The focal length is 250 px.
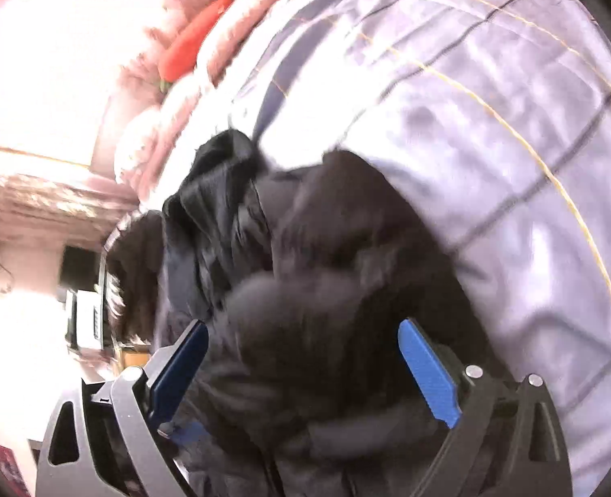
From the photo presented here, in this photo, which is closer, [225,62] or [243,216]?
[243,216]

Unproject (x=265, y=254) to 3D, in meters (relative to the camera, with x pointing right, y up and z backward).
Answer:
(-0.034, -0.005, -0.211)

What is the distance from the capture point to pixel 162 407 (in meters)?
0.063

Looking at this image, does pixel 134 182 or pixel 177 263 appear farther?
pixel 134 182

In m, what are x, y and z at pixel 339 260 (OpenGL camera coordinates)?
(0.020, -0.007, -0.145)

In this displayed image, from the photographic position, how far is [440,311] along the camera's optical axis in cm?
12.0

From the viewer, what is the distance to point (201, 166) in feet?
1.175

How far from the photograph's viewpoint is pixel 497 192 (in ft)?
0.400

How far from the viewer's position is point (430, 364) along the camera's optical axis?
77 mm

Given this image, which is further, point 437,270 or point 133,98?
point 133,98

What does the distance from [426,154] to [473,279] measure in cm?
9.8

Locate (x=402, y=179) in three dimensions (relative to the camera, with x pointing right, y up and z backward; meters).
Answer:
(0.075, 0.053, -0.178)

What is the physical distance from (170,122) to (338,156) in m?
1.121

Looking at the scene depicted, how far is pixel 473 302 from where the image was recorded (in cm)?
12.8

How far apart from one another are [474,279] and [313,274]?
0.339ft

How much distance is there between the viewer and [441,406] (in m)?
0.063

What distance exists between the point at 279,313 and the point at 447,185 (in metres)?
0.142

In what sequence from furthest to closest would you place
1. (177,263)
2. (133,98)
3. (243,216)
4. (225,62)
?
1. (133,98)
2. (225,62)
3. (177,263)
4. (243,216)

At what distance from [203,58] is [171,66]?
10.95 inches

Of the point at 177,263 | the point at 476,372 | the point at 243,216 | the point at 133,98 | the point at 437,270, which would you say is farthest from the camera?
the point at 133,98

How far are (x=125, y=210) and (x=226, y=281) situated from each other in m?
1.682

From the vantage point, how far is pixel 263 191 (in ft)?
0.730

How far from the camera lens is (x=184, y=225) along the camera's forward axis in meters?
0.437
